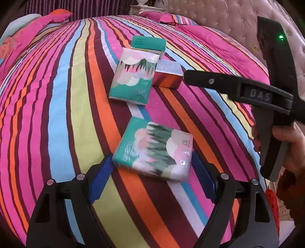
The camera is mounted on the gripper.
the tissue pack seen at x=154, y=151 real width - 2.7 inches
far object the striped bedspread seen at x=57, y=107 vs the tissue pack seen at x=154, y=151 - the striped bedspread
depth of the grey-printed carton seen at x=168, y=76 - 6.5 inches
point-to-point distance the striped bedspread seen at x=57, y=107–the tissue pack seen at x=154, y=151 - 5.8 inches
